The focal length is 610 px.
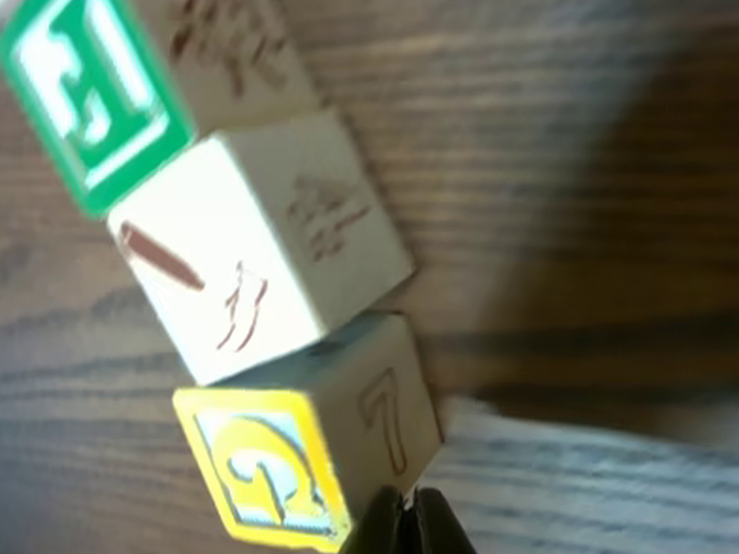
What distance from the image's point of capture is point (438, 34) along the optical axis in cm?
9.1

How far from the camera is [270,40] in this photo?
98 mm

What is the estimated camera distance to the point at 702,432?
9.0 cm

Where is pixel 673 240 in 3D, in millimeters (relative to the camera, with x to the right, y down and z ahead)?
(43, -5, 83)

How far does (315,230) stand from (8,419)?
170 millimetres

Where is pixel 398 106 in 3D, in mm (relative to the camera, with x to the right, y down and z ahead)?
(5, -27, 97)

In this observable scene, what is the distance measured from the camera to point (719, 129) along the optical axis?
0.076 meters

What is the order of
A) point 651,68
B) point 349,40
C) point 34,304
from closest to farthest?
point 651,68, point 349,40, point 34,304

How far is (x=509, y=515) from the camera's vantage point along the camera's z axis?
0.373ft

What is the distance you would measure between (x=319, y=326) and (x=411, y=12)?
0.049 m

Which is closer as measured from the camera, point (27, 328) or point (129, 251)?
point (129, 251)

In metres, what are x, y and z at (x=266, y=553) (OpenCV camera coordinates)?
(-0.026, 0.072, 0.158)

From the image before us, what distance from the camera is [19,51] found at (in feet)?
0.295

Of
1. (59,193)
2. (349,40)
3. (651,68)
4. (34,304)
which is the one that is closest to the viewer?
(651,68)

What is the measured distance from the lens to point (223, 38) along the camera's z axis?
0.090m

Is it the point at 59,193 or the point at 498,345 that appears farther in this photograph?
the point at 59,193

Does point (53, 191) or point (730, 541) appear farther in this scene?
point (53, 191)

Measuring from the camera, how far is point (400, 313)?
0.110 metres

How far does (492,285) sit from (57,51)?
0.235ft

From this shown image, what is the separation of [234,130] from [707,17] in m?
0.062

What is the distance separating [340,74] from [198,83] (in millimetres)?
26

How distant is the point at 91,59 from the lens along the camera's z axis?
3.31 inches

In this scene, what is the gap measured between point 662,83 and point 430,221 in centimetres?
4.0
